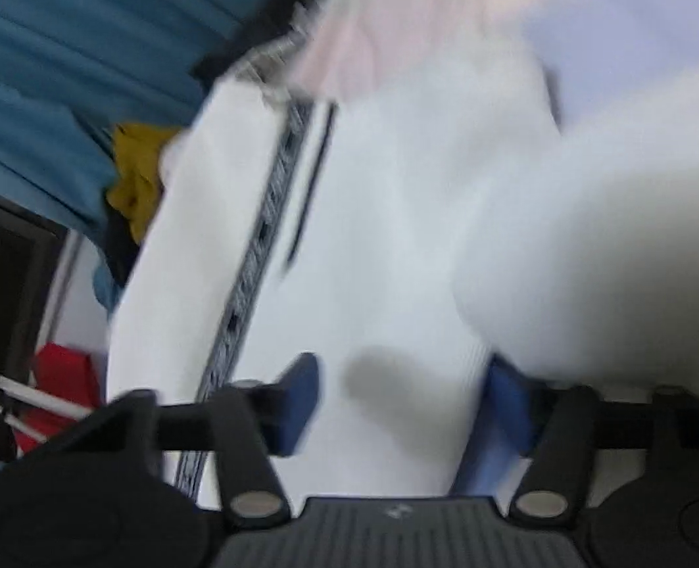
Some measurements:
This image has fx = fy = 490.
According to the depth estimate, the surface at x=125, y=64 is 4 ft from the camera.
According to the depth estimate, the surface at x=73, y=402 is 4 ft from the camera.
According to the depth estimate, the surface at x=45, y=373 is 4 ft from the camera.
